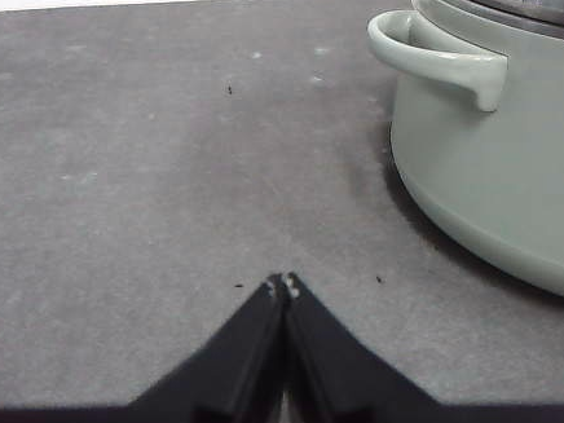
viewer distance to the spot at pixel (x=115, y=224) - 357 mm
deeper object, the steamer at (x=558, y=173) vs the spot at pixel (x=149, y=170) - The spot at pixel (x=149, y=170)
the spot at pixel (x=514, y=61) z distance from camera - 231 mm
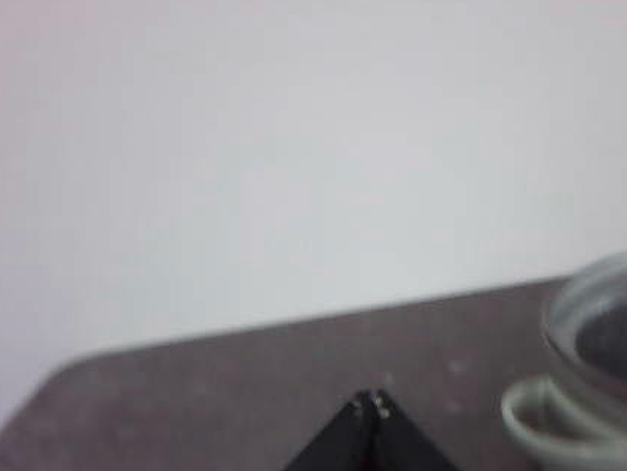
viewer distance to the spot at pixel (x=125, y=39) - 761 mm
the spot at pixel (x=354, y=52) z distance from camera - 763 mm
